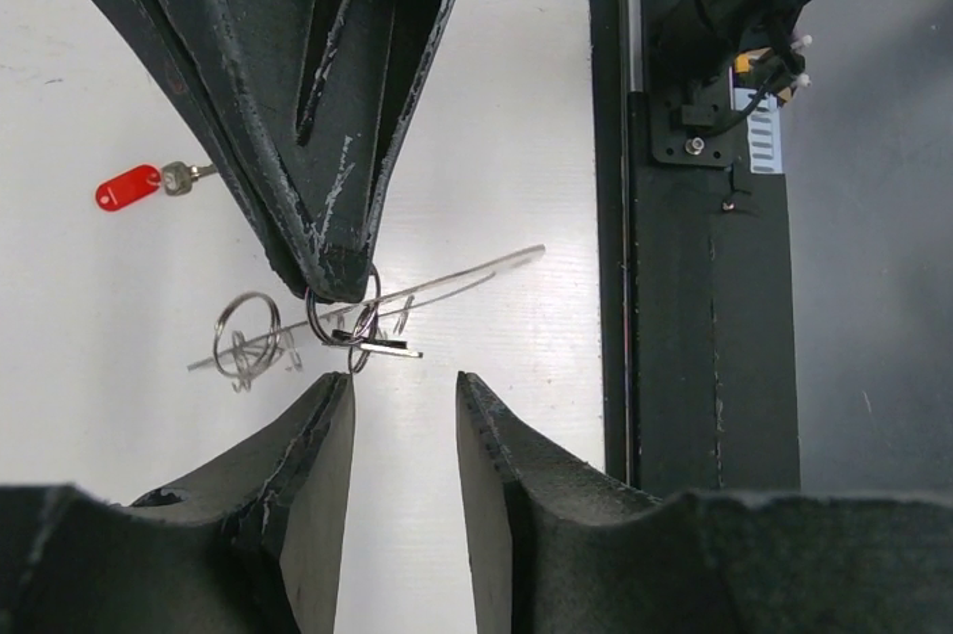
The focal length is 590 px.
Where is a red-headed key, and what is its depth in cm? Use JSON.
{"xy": [133, 186], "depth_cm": 42.8}
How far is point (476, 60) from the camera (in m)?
0.463
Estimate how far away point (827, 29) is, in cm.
49.5
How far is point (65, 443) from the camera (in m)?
0.405
